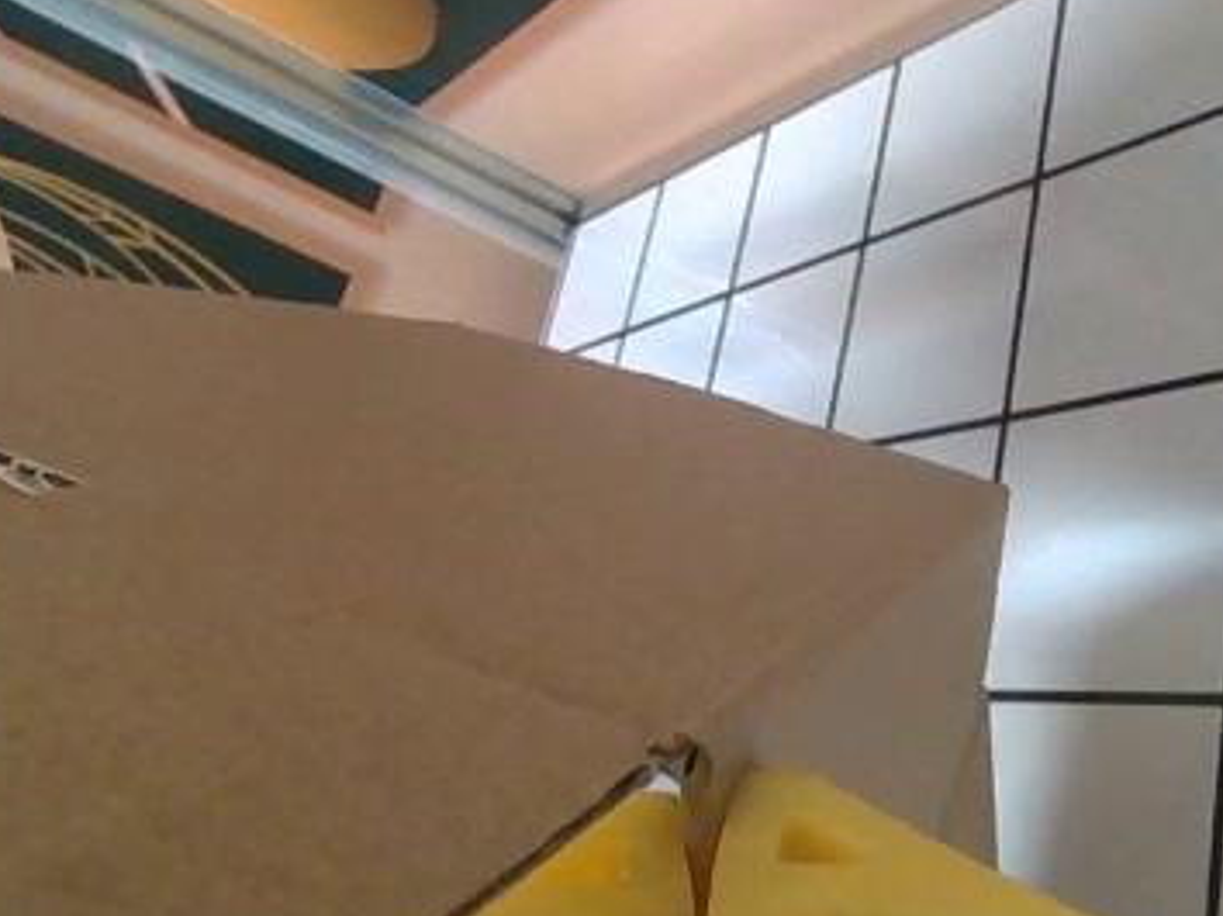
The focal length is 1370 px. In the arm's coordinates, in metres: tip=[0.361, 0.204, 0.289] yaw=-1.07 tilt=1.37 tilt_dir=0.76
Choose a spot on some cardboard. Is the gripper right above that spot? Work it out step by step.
Cardboard: pixel (67, 682)
Where the gripper would land: (699, 864)
Offset right in the image ≈ -0.014 m
Offset up in the image ≈ 0.005 m
Image right, in the arm's axes = (cos(yaw), sin(yaw)) = (cos(-1.07), sin(-1.07)) = (0.480, -0.877)
Image up, in the arm's axes = (-sin(yaw), cos(yaw)) = (0.877, 0.480)
Move = offset right × image right + offset up × image up = -0.014 × (0.480, -0.877) + 0.005 × (0.877, 0.480) = (-0.002, 0.015) m
Target = tip + move = (0.361, 0.204) + (-0.002, 0.015) = (0.359, 0.219) m
Distance to move = √((-0.002)² + 0.015²) = 0.015 m
Lined up (within 0.02 m)? 0.015 < 0.02, so yes
